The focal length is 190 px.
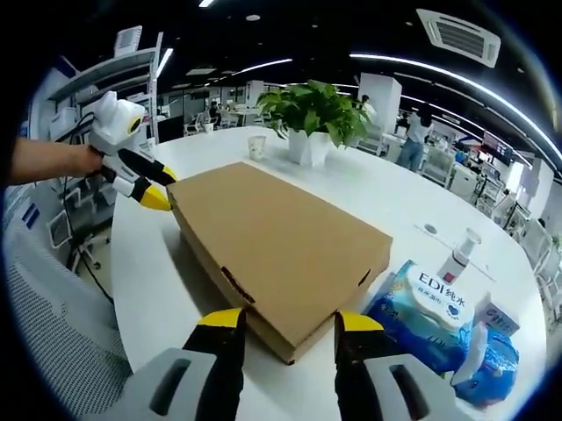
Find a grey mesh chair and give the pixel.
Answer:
(53, 352)

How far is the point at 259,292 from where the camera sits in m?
0.112

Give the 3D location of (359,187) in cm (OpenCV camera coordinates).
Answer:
(20.7, -11.4, 52.2)

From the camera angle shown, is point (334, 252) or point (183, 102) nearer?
point (334, 252)

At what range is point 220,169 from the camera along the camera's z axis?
27.0 cm

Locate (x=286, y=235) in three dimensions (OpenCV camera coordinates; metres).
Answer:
(-0.003, 0.009, 0.158)

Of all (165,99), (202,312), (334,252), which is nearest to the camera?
(334,252)

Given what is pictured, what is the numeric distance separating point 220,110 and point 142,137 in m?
4.210

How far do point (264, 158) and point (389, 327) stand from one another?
66.1 centimetres

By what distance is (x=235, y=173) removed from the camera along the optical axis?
0.262 metres

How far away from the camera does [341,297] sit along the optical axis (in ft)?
0.369

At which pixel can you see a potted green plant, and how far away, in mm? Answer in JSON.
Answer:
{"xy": [311, 119], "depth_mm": 443}

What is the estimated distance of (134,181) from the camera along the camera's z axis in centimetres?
17.5

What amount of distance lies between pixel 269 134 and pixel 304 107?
0.753 meters

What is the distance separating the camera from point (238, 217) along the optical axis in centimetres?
17.3

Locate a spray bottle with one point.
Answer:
(457,259)

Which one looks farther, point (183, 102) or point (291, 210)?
point (183, 102)

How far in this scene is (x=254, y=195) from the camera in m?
0.211

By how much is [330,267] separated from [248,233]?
0.074 meters

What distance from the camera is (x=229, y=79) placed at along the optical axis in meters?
4.877

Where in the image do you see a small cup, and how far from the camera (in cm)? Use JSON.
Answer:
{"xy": [256, 151], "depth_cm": 63.7}
